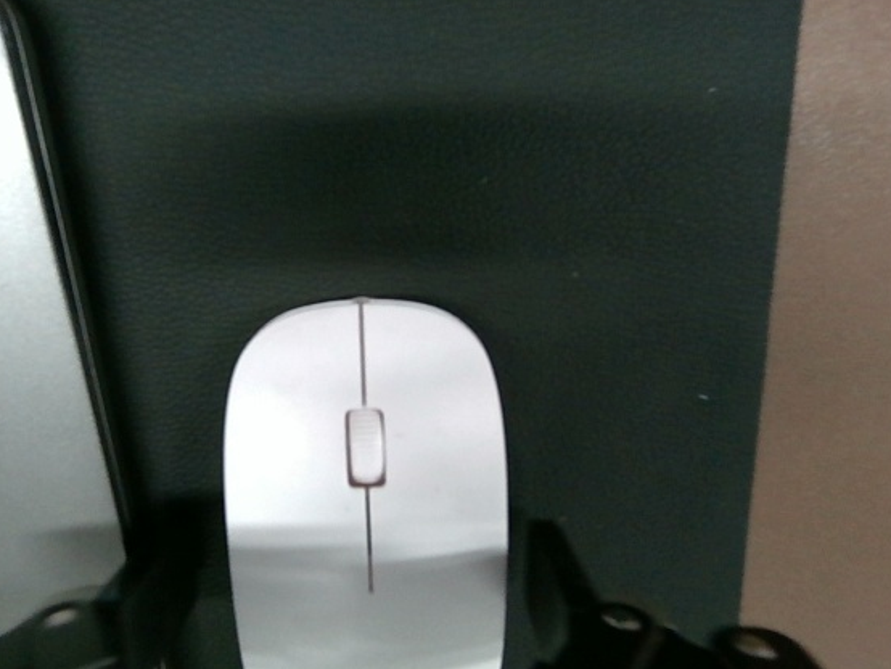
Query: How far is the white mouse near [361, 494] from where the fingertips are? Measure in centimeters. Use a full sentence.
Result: Distance from the claw tips to the white mouse near [361, 494] is estimated at 4.5 centimeters.
